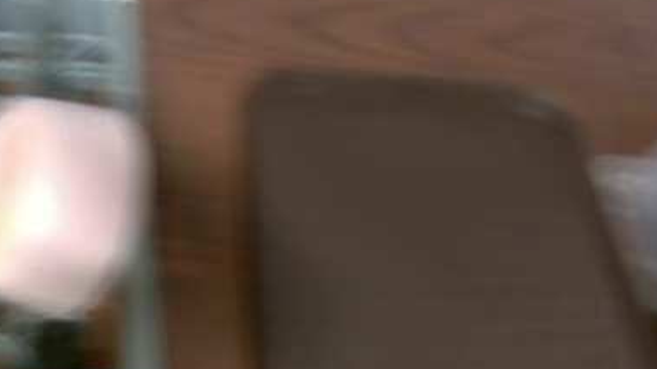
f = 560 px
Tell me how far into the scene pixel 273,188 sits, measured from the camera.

41.0 centimetres.

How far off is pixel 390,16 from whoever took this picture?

55.0 centimetres.

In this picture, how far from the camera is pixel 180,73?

44.8 centimetres.

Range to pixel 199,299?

35.4 centimetres.

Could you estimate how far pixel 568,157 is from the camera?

50.9 centimetres.

